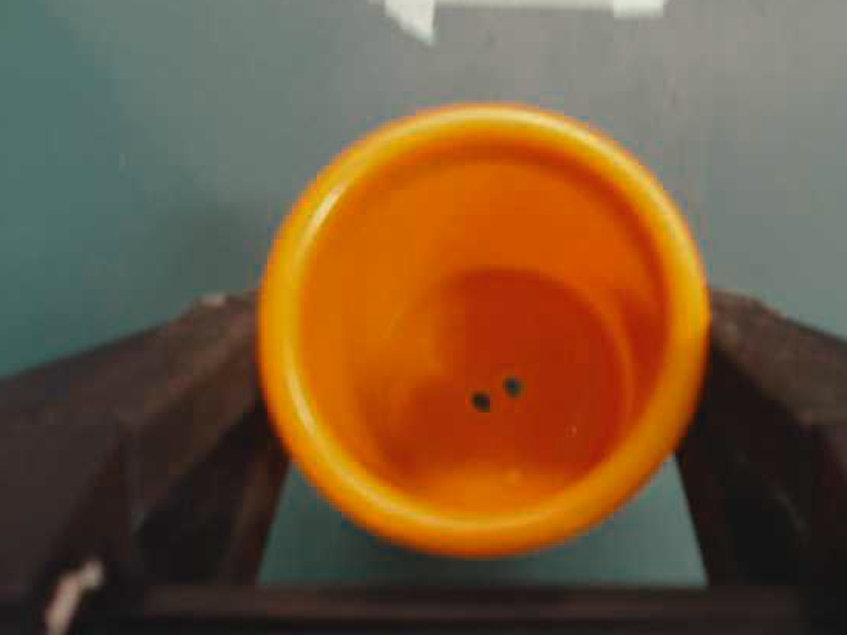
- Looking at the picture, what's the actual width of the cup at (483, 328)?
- 2.1 inches
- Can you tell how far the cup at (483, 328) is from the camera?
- 6.2 inches
